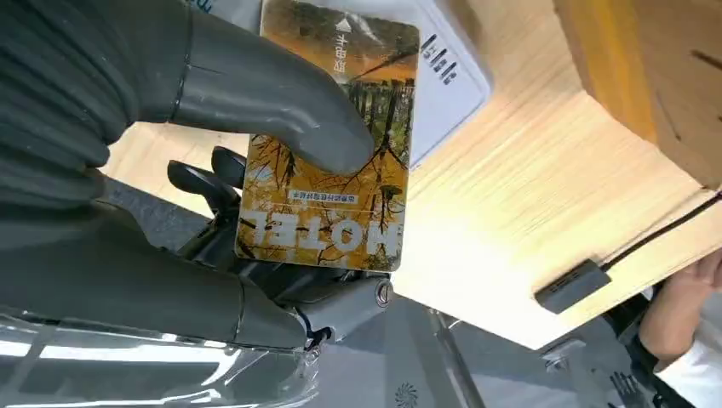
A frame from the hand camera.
depth order the point at (425,60) vs the point at (667,149) - farther	The point at (667,149).
the point at (700,155) depth	16.2 cm.
the point at (667,149)–the point at (700,155) distance	3.0 cm.
